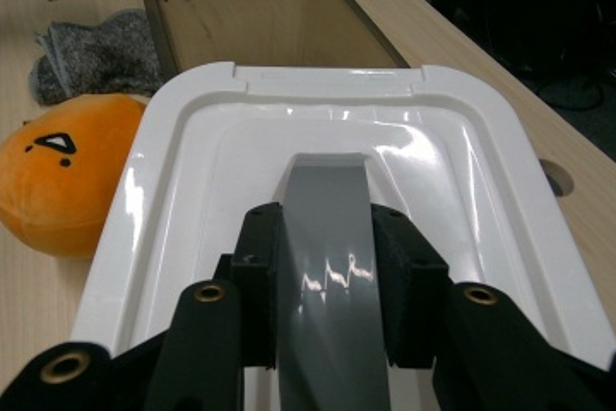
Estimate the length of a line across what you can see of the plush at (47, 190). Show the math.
Physical size ≈ 11.7 cm
Edges: (29, 245), (81, 95)
Apparent size = sqrt((81 - 29)^2 + (245 - 95)^2) = 159 px
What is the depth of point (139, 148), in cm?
15.4
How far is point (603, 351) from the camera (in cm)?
9.2
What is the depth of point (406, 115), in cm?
17.6
